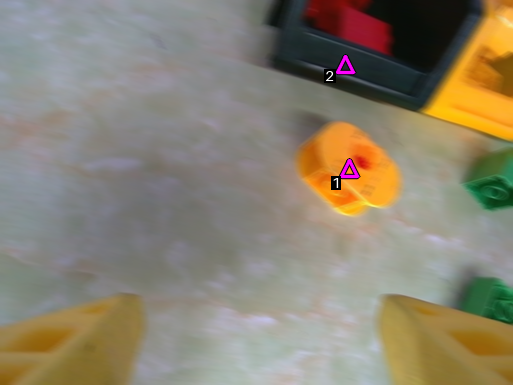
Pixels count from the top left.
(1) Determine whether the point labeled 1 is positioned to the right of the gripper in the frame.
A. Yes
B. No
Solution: A.
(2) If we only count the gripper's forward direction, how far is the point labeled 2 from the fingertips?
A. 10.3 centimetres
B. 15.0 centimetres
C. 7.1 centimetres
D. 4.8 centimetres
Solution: B.
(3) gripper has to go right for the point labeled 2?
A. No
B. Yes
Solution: B.
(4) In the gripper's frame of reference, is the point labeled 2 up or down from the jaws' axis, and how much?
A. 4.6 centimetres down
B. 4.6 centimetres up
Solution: B.
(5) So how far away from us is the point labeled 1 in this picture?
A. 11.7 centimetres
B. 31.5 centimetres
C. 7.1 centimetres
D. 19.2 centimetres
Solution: D.
